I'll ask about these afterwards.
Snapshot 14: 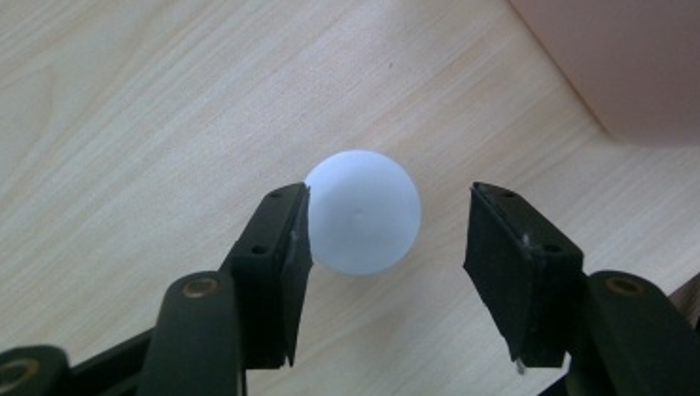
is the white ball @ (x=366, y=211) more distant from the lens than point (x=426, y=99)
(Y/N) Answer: N
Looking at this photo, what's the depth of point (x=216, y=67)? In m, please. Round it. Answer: 0.18 m
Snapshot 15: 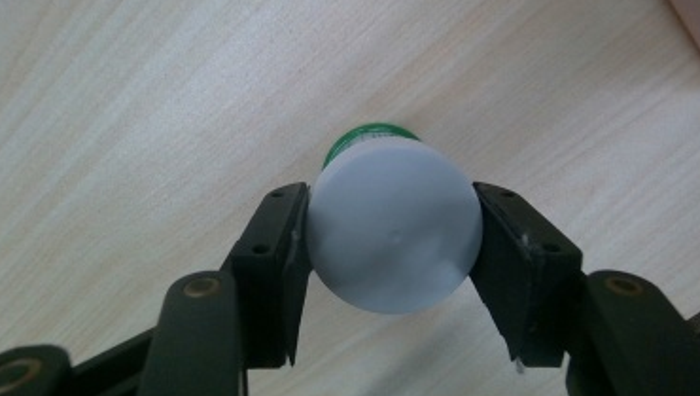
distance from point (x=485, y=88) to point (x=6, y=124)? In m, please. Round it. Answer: 0.16 m
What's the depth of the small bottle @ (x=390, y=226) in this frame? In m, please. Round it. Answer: 0.09 m
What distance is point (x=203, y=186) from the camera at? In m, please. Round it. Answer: 0.14 m
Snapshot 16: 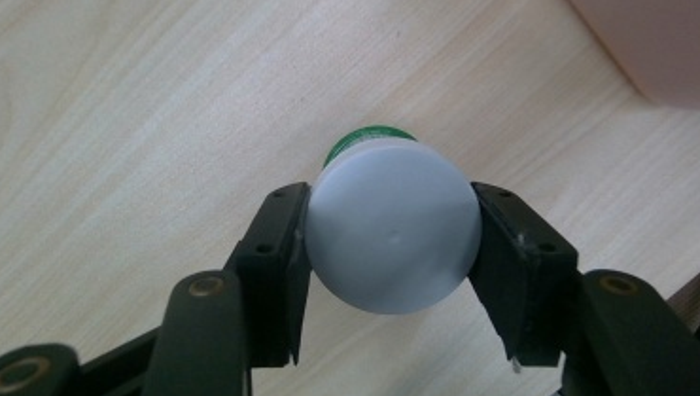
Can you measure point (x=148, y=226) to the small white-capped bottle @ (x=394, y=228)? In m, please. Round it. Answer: 0.12 m
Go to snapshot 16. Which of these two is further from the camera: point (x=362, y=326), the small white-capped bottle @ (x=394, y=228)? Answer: point (x=362, y=326)
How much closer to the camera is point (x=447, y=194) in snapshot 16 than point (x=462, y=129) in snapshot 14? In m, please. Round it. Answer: 0.09 m
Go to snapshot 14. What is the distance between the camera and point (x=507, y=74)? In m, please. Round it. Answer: 0.18 m
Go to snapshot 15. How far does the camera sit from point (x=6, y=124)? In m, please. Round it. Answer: 0.13 m
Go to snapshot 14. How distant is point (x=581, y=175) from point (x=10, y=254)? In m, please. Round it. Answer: 0.26 m
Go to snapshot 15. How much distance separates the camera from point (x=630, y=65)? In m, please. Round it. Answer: 0.13 m
